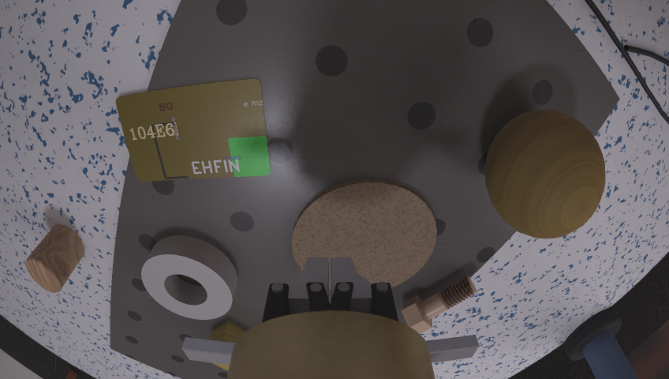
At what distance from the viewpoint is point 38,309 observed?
0.856ft

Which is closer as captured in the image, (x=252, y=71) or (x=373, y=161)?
(x=252, y=71)

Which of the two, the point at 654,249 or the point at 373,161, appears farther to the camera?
the point at 654,249

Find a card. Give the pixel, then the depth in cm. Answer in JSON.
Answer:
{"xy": [196, 131], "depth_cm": 16.1}

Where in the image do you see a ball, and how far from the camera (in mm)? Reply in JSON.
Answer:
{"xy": [545, 174], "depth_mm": 117}

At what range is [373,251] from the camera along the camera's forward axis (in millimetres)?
204

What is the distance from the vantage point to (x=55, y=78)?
0.138 meters

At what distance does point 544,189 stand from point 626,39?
14.1cm

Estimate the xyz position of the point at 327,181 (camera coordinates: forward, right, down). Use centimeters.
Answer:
(18.0, -0.4, -0.5)

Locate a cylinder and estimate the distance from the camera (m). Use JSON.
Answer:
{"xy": [55, 258], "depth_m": 0.171}

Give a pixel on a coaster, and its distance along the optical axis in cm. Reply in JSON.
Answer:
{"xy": [368, 230], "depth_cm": 19.5}

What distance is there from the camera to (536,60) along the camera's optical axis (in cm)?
14.5

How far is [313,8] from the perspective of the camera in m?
0.133

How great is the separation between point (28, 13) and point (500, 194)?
0.286 m

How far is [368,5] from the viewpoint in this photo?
13.2 centimetres

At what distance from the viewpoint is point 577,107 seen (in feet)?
0.521

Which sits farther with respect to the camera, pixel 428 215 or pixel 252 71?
pixel 428 215

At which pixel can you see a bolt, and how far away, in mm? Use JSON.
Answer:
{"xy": [435, 304], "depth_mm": 218}

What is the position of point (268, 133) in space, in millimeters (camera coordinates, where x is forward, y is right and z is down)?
(164, -34, -29)

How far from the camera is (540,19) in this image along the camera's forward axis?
5.22 inches

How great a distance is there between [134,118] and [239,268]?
120 mm

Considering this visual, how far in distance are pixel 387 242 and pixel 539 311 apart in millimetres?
211
